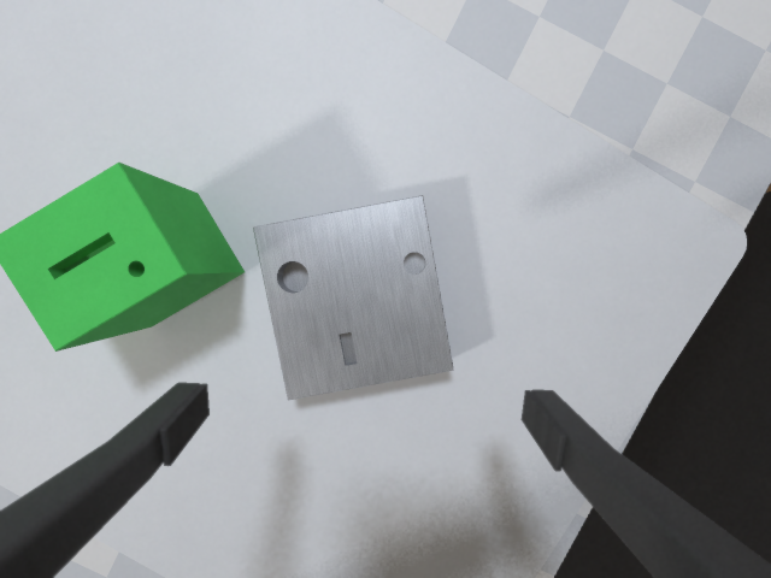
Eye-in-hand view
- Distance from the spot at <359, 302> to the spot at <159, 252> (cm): 10.1 cm
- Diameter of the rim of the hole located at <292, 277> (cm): 1.8 cm
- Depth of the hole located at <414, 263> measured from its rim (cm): 0.5 cm
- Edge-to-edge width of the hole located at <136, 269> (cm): 0.7 cm
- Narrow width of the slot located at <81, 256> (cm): 0.6 cm
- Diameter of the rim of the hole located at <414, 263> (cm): 1.3 cm
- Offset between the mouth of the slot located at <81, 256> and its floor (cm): 0.9 cm
